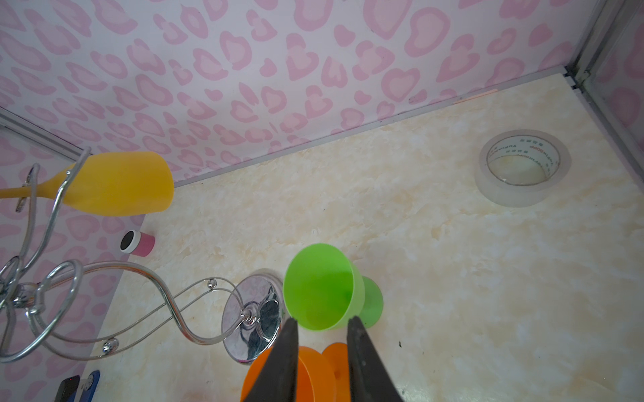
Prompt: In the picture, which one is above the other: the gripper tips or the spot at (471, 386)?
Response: the gripper tips

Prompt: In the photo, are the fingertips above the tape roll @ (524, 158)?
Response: no

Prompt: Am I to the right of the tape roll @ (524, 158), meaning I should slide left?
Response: no

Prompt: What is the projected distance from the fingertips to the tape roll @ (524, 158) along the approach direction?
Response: 11.0 inches

